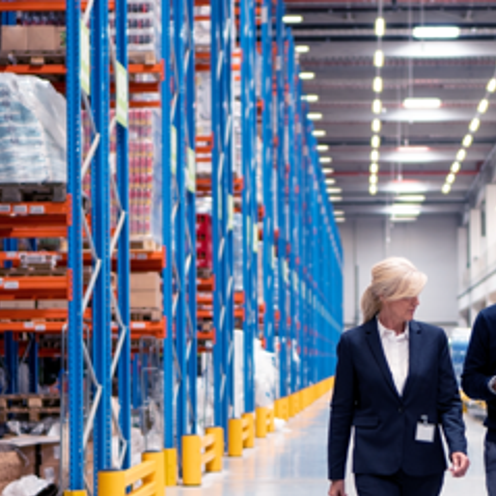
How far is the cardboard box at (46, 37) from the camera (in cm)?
765.2
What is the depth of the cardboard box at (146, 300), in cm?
976.6
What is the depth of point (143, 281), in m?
9.758
